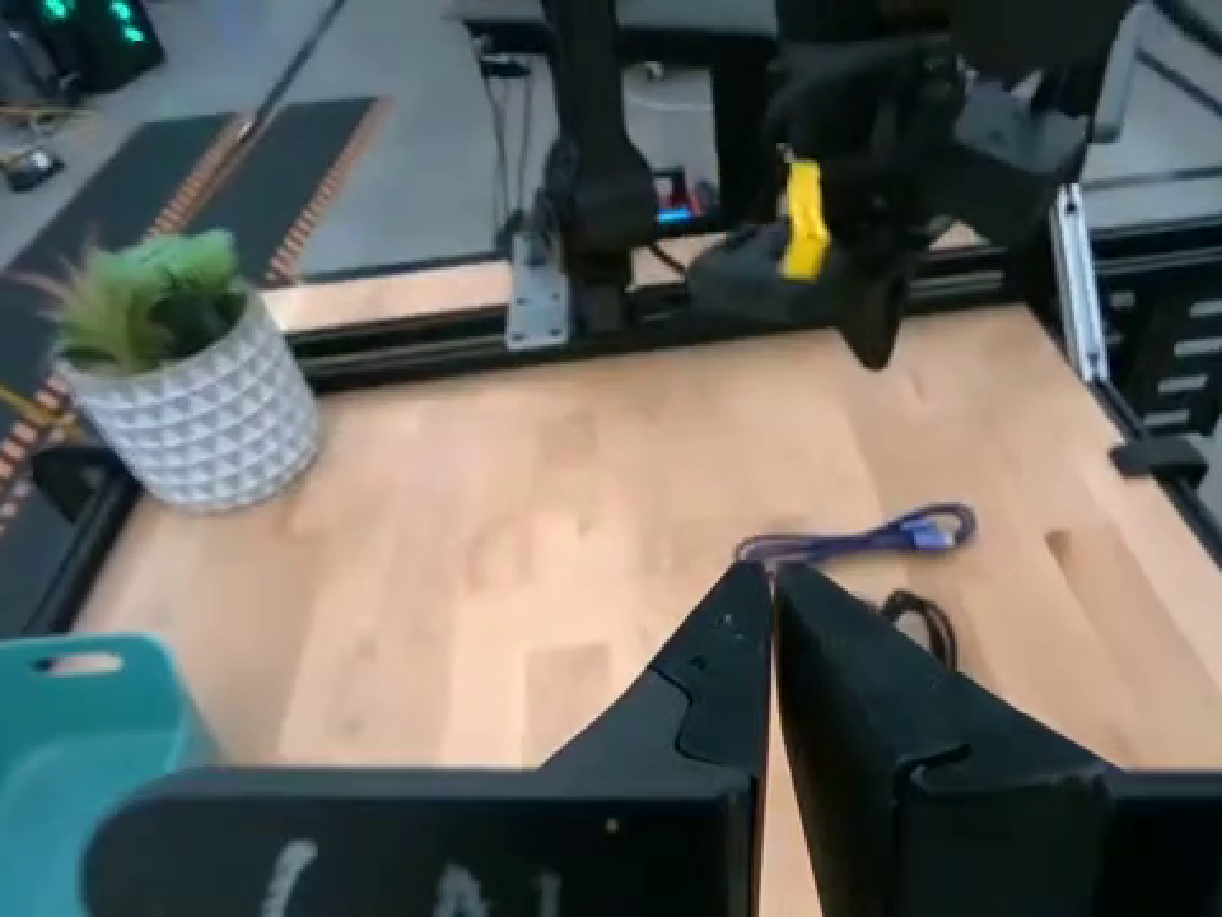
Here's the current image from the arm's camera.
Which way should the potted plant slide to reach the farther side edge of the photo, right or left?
Right
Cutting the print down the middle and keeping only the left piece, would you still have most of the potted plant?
Yes
